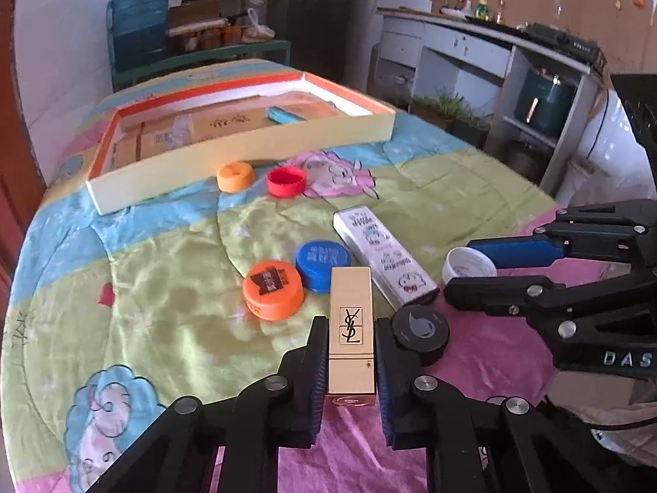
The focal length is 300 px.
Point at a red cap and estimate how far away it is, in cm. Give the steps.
Position in the image: (286, 182)
Endpoints: (266, 182), (307, 182)
Span in the image = 307 - 266 = 41 px
True span ≈ 3.0 cm
Distance from the camera = focal length · true span / span in the image = 300 · 3.0 / 41 = 22.0 cm
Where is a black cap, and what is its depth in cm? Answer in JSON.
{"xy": [420, 328], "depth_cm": 12.7}
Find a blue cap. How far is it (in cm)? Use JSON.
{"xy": [322, 258], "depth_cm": 15.3}
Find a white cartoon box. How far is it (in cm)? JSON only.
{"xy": [384, 253], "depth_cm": 16.3}
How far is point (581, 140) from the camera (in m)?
1.132
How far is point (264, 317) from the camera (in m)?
0.135
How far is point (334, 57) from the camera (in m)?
2.122
